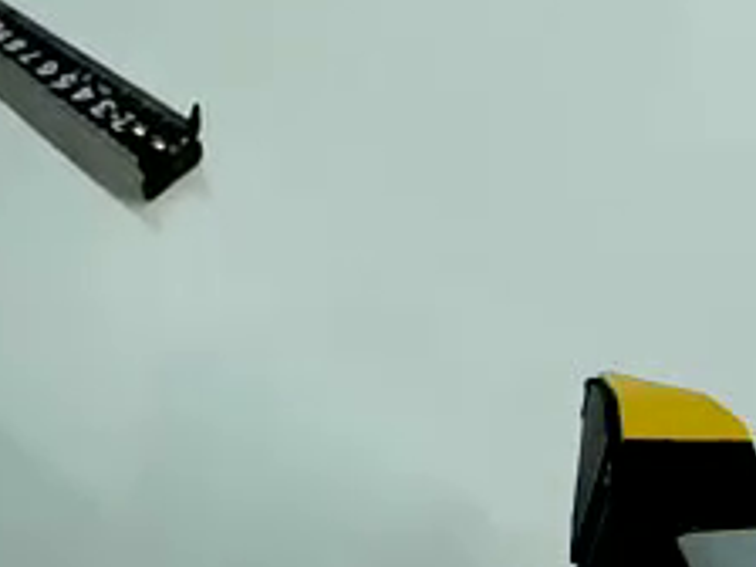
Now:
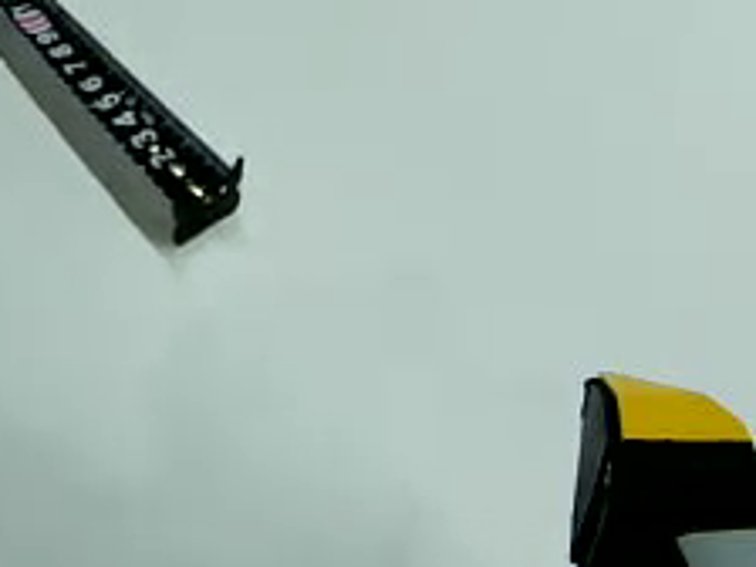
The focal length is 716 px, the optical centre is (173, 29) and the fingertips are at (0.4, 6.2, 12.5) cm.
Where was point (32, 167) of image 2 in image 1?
out of view
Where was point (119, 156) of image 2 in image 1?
[83, 127]
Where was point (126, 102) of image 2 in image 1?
[82, 79]
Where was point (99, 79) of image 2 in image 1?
[54, 63]
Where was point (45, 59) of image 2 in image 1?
[2, 53]
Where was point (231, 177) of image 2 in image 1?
[190, 127]
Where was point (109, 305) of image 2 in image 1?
[87, 263]
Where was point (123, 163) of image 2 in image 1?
[87, 133]
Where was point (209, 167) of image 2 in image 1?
[168, 122]
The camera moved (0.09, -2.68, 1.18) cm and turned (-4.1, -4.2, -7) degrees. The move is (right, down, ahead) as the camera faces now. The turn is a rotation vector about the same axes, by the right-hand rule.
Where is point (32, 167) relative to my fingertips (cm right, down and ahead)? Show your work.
Same point in image 1: out of view, so can't triangulate
Estimated depth ~ 22.5 cm
Right of the camera ~ -4.6 cm
Down from the camera ~ 4.4 cm
From the fingertips = (right, down, depth) - fingertips = (-4.6, 4.4, 22.5) - (0.4, 6.2, 12.5) = (-5.0, -1.8, 10.0) cm
Between the fingers? no
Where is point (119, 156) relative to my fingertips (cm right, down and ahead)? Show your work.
Same point in image 1: (83, 127)
Lens distortion: small
With the camera's turn undone = (83, 127) rotated by (4.1, 4.2, 7) degrees = (128, 66)
Disparity in y = 66 - 156 = -90 px
Pixels from centre = 66 - 29 = 37 px
Depth = (focal length * move down - pixels from centre * move ahead) / disparity = (716 * (-2.68) - 37 * 1.18) / (-90) = (-1918.88 - 43.66) / (-90) = -1962.54 / (-90) = 21.8 cm
Right of the camera = (x - centre x) * depth / focal length = (119 - 173) * 21.8 / 716 = -1.6 cm
Down from the camera = (y - centre y) * depth / focal length = (156 - 29) * 21.8 / 716 = 3.9 cm
From the fingertips = (right, down, depth) - fingertips = (-1.6, 3.9, 21.8) - (0.4, 6.2, 12.5) = (-2.0, -2.3, 9.3) cm
Between the fingers? no
